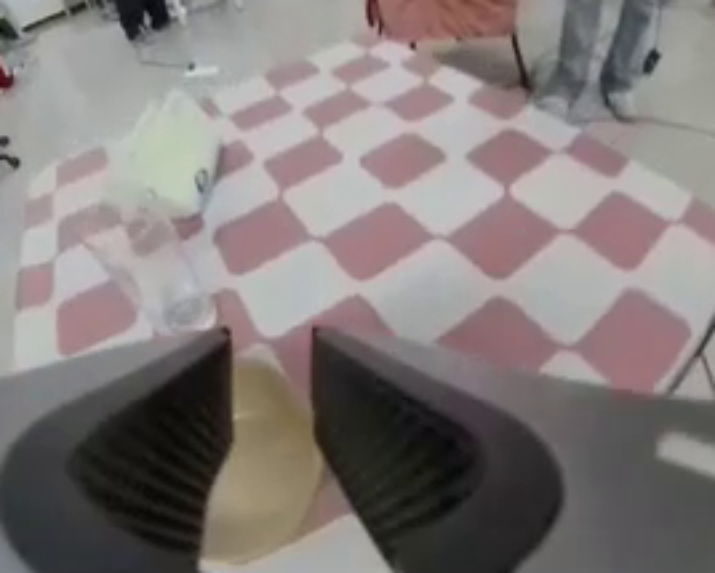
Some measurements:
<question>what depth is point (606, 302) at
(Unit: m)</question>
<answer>0.311 m</answer>
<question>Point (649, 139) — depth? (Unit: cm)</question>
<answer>131.2 cm</answer>
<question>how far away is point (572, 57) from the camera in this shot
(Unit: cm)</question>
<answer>136.0 cm</answer>
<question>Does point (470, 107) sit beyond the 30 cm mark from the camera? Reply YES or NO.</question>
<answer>YES</answer>
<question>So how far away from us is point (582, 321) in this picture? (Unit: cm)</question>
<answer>30.7 cm</answer>
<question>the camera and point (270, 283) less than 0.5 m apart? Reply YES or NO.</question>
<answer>YES</answer>
